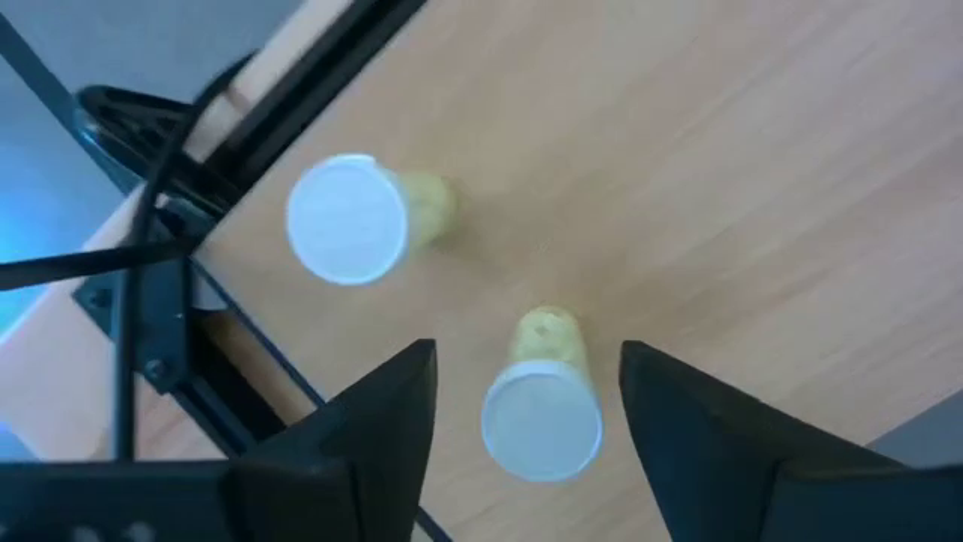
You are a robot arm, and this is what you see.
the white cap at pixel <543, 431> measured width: 2.5 cm.
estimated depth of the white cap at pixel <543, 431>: 10.3 cm.
